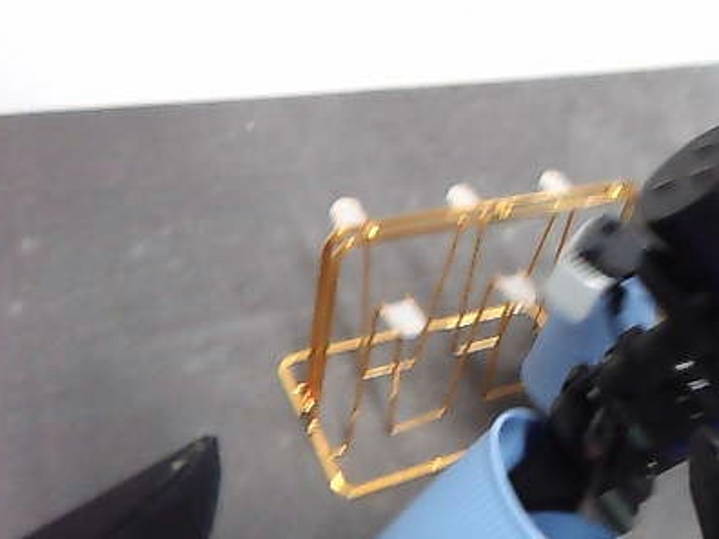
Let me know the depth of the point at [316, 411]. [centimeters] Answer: 58.7
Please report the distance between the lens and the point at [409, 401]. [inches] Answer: 24.1
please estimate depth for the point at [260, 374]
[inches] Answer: 24.2
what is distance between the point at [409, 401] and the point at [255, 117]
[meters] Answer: 0.391
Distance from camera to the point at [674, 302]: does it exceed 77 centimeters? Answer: no
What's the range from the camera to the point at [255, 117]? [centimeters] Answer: 87.1
